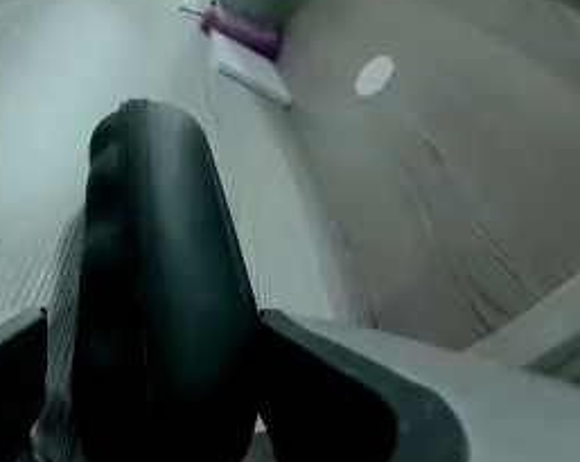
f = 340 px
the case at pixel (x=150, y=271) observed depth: 3.9 inches
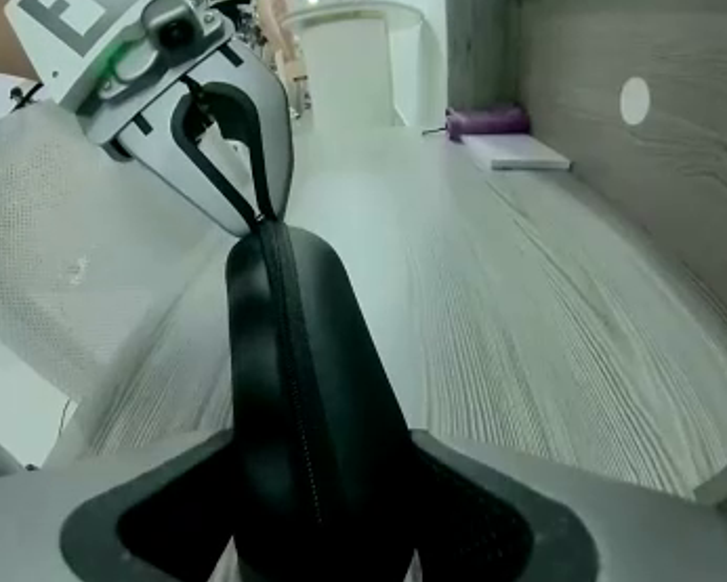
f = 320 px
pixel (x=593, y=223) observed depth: 11.1 inches
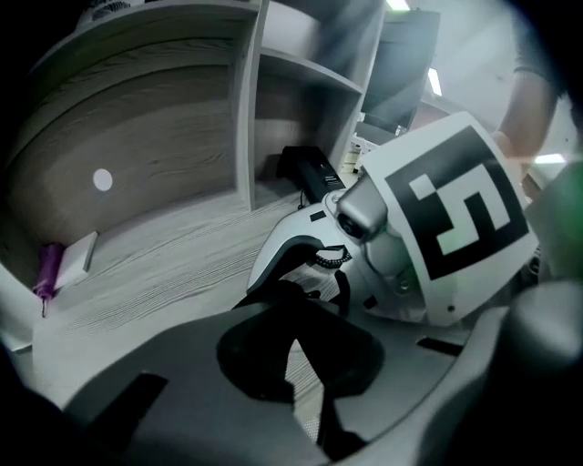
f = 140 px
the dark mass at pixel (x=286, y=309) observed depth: 3.1 inches
